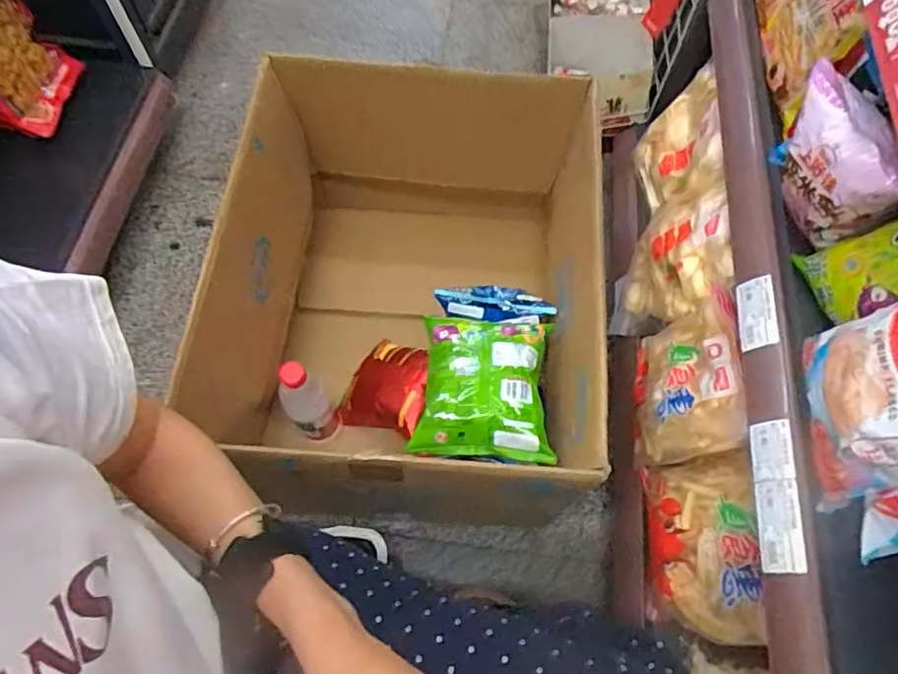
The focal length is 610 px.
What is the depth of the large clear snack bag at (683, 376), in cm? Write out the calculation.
Opposite edges: (715, 288), (715, 453)
Actual span ≈ 19.6 cm
Apparent span = 453 − 288 = 165 px
Depth = focal length × actual span ÷ apparent span = 610 × 19.6 ÷ 165 = 72.5 cm
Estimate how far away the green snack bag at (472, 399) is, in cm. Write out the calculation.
Opposite edges: (407, 451), (554, 451)
Actual span ≈ 17.1 cm
Apparent span = 554 − 407 = 147 px
Depth = focal length × actual span ÷ apparent span = 610 × 17.1 ÷ 147 = 71.0 cm
